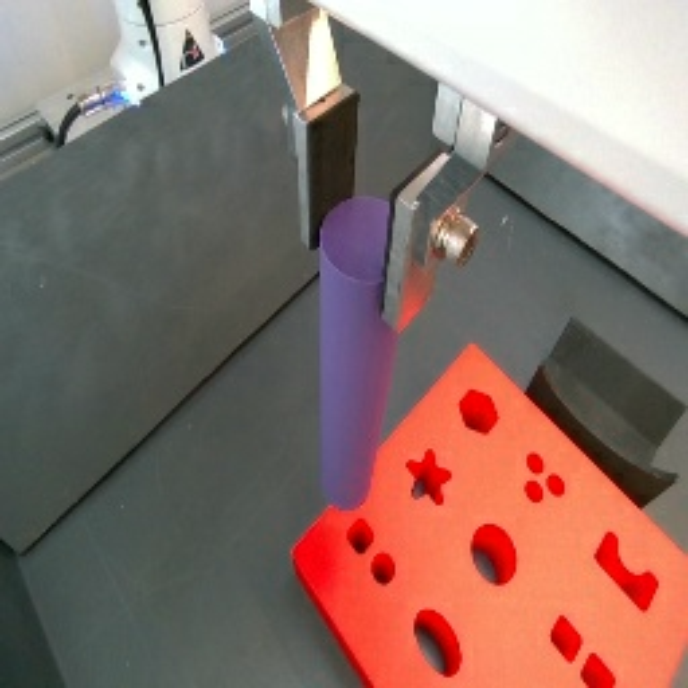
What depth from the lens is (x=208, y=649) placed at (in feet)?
1.120

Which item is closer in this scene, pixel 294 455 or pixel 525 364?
pixel 294 455

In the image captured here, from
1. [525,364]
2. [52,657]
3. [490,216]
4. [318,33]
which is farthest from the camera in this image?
[490,216]

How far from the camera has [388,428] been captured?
16.96 inches

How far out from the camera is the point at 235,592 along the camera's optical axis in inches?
14.20

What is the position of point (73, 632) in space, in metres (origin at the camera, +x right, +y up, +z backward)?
(-0.217, -0.177, -0.345)

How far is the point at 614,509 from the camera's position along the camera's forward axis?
0.344 metres

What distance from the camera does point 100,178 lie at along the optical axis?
0.388m

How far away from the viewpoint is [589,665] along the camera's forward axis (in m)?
0.308

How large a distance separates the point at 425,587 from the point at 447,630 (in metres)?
0.029

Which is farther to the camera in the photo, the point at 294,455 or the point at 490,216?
the point at 490,216

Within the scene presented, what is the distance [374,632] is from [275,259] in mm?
310

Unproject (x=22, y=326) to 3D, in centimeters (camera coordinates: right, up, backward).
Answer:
(-27.1, 1.3, -36.1)

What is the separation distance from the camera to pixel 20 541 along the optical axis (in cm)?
36.3

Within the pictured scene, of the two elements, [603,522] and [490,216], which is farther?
[490,216]

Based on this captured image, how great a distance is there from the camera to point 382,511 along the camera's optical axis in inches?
13.48

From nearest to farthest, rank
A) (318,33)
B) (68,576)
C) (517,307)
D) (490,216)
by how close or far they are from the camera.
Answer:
(318,33) → (68,576) → (517,307) → (490,216)

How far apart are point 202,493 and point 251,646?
114 millimetres

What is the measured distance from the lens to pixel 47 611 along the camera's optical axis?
1.153ft

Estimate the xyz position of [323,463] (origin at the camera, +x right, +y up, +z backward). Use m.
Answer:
(-0.007, -0.052, -0.253)

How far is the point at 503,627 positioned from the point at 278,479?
21.3 centimetres

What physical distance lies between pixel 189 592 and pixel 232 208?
287 millimetres

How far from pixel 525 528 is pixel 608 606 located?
6.8 centimetres
